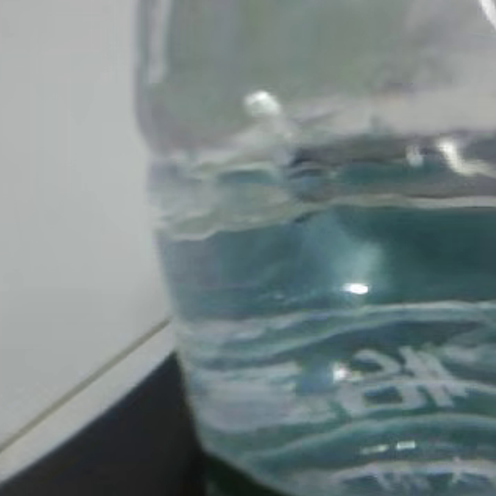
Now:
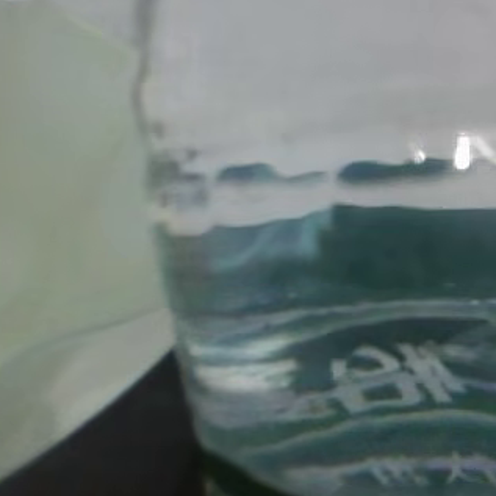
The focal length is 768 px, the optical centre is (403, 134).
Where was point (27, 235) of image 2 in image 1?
out of view
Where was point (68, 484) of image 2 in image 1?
on the gripper
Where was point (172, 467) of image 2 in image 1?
on the gripper
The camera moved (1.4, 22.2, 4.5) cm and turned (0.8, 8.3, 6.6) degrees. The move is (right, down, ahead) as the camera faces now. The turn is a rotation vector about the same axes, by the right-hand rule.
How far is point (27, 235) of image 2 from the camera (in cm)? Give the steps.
Same point in image 1: out of view, so can't triangulate
Estimated depth ~ 22.7 cm
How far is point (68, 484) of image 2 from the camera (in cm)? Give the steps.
Same point in image 1: it moves with the camera, so can't triangulate
Estimated depth ~ 6.8 cm
